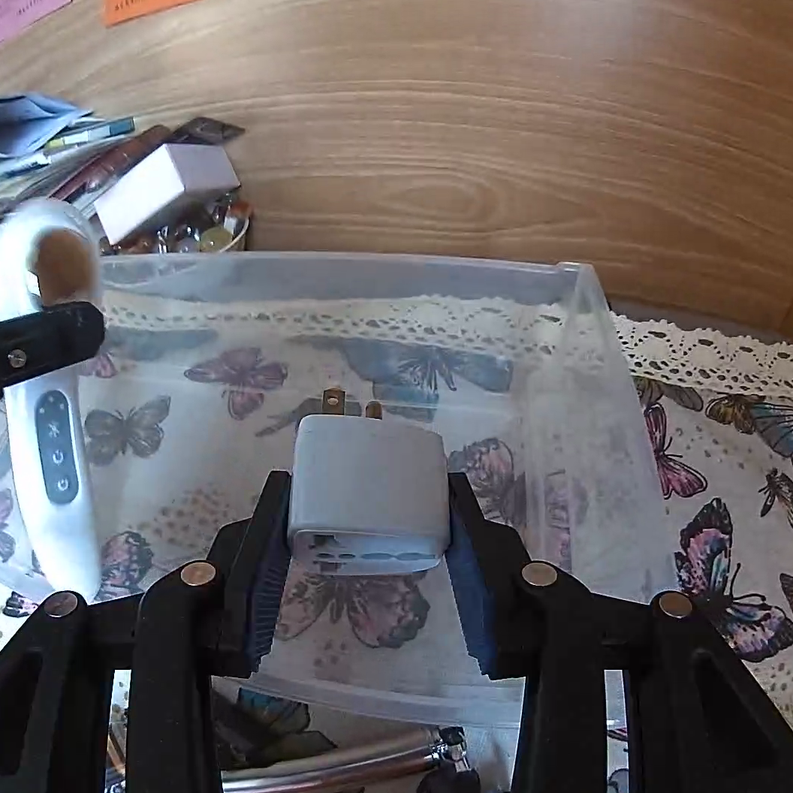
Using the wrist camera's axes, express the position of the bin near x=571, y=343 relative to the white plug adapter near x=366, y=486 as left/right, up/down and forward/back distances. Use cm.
Right 8.8 centimetres, up 3.7 centimetres, forward 9.1 centimetres

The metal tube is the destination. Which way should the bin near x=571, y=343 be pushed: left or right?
Left

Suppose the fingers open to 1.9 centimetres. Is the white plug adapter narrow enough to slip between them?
No

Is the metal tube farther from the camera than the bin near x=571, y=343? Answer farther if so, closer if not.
Closer

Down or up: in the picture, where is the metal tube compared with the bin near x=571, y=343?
Down

